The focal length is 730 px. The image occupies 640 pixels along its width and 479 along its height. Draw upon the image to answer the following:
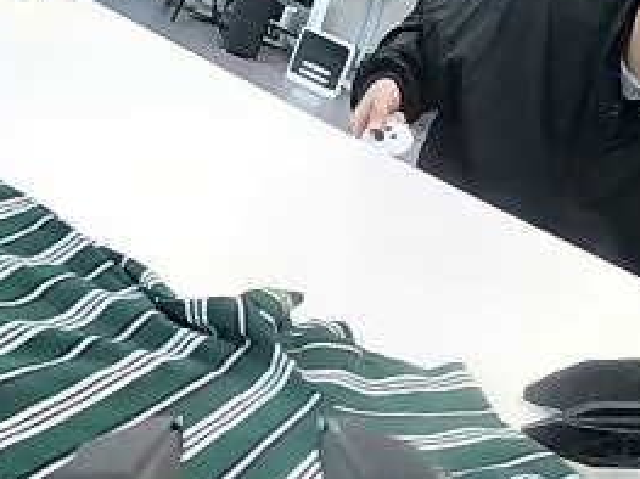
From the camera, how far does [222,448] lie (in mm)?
249

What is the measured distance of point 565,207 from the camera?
0.969 meters

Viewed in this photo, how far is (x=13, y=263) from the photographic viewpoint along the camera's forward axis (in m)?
0.314

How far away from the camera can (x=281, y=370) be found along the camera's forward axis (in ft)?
1.028

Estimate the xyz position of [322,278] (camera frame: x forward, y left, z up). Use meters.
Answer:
(0.448, -0.001, -0.024)

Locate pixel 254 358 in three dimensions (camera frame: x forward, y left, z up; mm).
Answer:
(315, 28, -52)

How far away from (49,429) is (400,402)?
0.540 feet

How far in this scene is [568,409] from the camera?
338mm

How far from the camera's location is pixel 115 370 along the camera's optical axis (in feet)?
0.883

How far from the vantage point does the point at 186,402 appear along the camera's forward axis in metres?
0.268

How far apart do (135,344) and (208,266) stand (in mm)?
111

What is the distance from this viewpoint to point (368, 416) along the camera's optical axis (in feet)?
1.015

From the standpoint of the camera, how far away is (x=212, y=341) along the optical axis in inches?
12.43

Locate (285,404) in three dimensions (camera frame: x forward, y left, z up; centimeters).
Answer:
(29.2, 1.3, -6.7)
